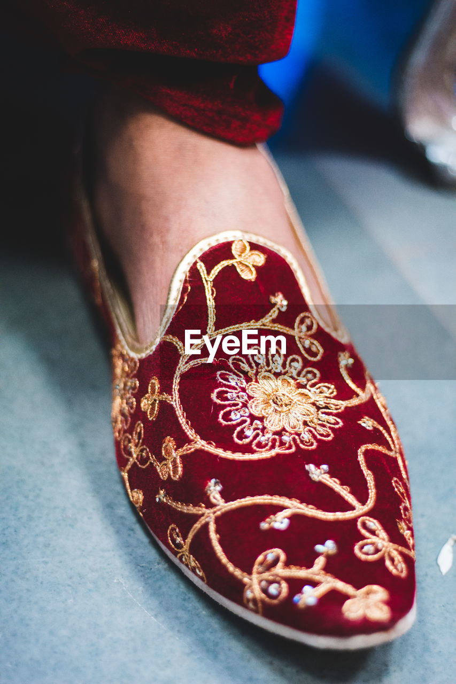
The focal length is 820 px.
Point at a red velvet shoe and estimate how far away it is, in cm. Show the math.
Pixel: (262, 449)
Opposite edges: (84, 202), (365, 644)
Size in the image = sqrt((365 - 84)**2 + (644 - 202)**2) = 524 px
Physical size ~ 18.5 cm
Depth = focal length * physical size / size in the image = 820 * 18.5 / 524 = 29.0 cm
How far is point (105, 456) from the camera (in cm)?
33.2
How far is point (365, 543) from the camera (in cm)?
25.9
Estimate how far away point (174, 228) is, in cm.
33.5
